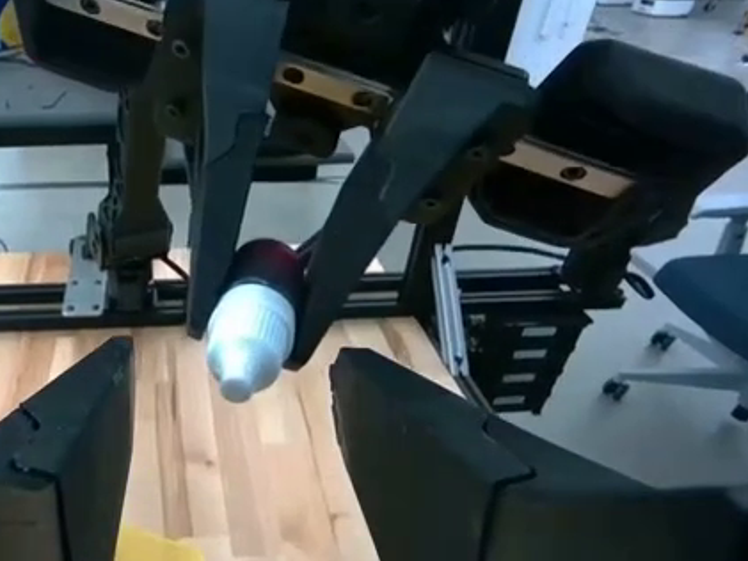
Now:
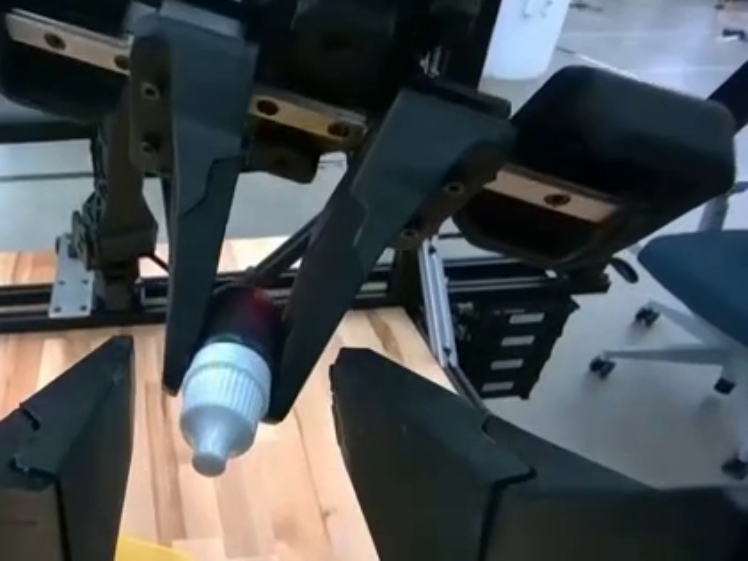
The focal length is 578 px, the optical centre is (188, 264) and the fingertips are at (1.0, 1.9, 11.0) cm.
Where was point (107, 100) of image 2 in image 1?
[134, 75]
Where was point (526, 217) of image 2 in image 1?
[542, 197]
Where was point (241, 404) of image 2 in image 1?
[268, 338]
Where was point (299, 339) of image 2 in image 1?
[323, 291]
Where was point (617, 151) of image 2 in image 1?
[634, 122]
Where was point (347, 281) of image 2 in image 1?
[370, 237]
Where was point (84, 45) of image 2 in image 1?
[118, 10]
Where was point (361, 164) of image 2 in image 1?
[387, 127]
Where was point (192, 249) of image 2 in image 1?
[220, 193]
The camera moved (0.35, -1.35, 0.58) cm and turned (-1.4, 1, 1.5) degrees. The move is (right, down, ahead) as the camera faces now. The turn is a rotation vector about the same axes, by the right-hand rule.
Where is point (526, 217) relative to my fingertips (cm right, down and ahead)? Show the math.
In image 1: (542, 197)
Lens distortion: small
Corrected for the turn = (542, 197) rotated by (1.4, -1, -1.5) degrees = (527, 174)
Parallax in y = 174 − 217 = -43 px
Pixels from centre = 174 − 264 = -90 px
Depth = (focal length × move down − pixels from centre × move ahead) ÷ parallax = (578 × (-1.35) − (-90) × 0.58) ÷ (-43) = (-780.3 − (-52.2)) ÷ (-43) = -728.1 ÷ (-43) = 16.9 cm
Right of the camera = (x − centre x) × depth ÷ focal length = (526 − 188) × 16.9 ÷ 578 = 9.9 cm
Down from the camera = (y − centre y) × depth ÷ focal length = (217 − 264) × 16.9 ÷ 578 = -1.4 cm
Offset = (right, down, depth) − fingertips = (9.9, -1.4, 16.9) − (1.0, 1.9, 11.0) = (8.9, -3.3, 5.9) cm
Between the fingers? no
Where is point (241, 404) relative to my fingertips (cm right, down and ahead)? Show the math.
In image 1: (268, 338)
Lens distortion: small
Corrected for the turn = (268, 338) rotated by (1.4, -1, -1.5) degrees = (259, 322)
Parallax in y = 322 − 404 = -82 px
Pixels from centre = 322 − 264 = 58 px
Depth = (focal length × move down − pixels from centre × move ahead) ÷ parallax = (578 × (-1.35) − 58 × 0.58) ÷ (-82) = (-780.3 − 33.64) ÷ (-82) = -813.94 ÷ (-82) = 9.9 cm
Right of the camera = (x − centre x) × depth ÷ focal length = (241 − 188) × 9.9 ÷ 578 = 0.9 cm
Down from the camera = (y − centre y) × depth ÷ focal length = (404 − 264) × 9.9 ÷ 578 = 2.4 cm
Offset = (right, down, depth) − fingertips = (0.9, 2.4, 9.9) − (1.0, 1.9, 11.0) = (-0.1, 0.5, -1.1) cm
Between the fingers? yes
